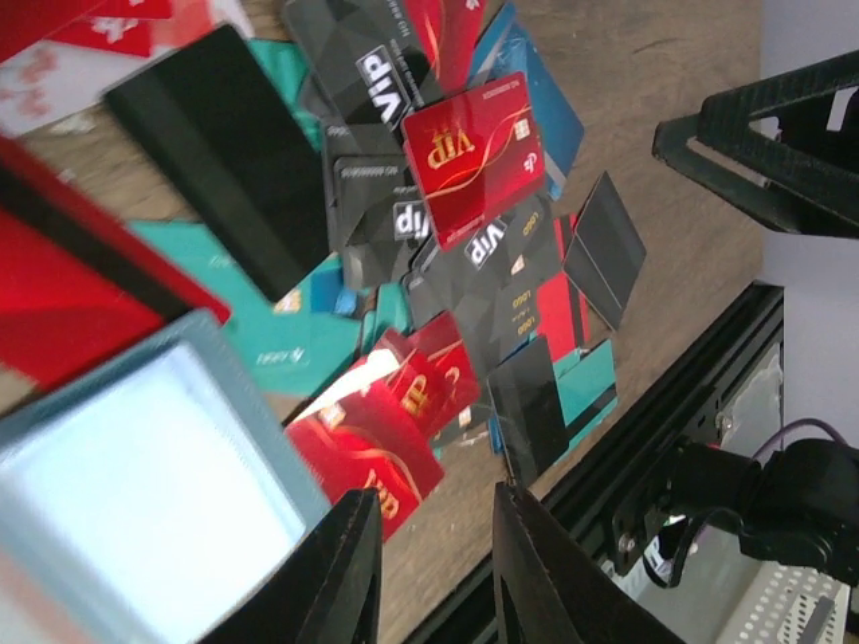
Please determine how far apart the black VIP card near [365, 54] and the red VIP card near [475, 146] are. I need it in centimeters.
~6.8 centimeters
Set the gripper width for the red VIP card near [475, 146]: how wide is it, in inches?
2.4 inches
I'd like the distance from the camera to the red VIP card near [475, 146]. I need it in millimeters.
The camera is 252 millimeters from the red VIP card near [475, 146].
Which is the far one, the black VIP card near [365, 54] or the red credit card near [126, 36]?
The black VIP card is more distant.
